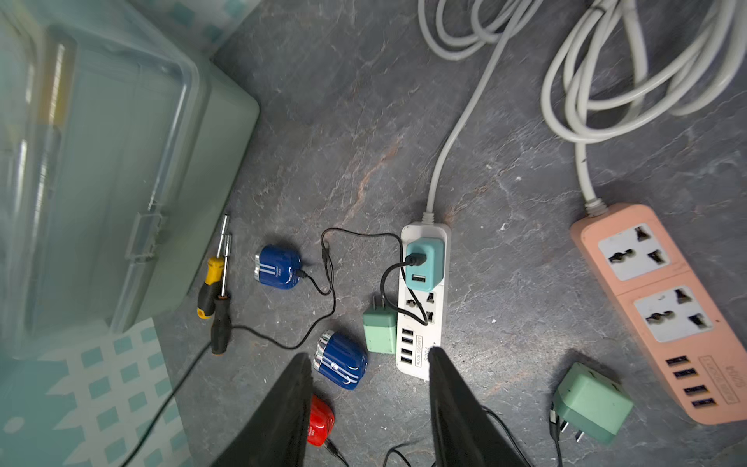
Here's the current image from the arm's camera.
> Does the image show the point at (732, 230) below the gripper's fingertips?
No.
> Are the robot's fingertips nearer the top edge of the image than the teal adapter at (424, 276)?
No.
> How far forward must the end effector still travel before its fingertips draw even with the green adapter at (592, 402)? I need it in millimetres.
79 millimetres.
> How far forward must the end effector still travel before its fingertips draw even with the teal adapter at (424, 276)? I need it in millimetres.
127 millimetres.
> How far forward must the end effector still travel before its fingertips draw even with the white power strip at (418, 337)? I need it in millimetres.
145 millimetres.
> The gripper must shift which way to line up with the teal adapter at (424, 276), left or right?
Right, no doubt.
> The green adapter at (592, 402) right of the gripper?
yes
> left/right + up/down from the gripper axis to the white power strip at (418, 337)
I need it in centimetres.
The sideways and vertical offset from the gripper's axis to the white power strip at (418, 337) is 5.5 centimetres right and 14.4 centimetres down.
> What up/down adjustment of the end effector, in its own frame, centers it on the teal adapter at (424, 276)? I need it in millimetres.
The TCP, moving up or down in gripper coordinates to center on the teal adapter at (424, 276), needs to go 53 millimetres down.
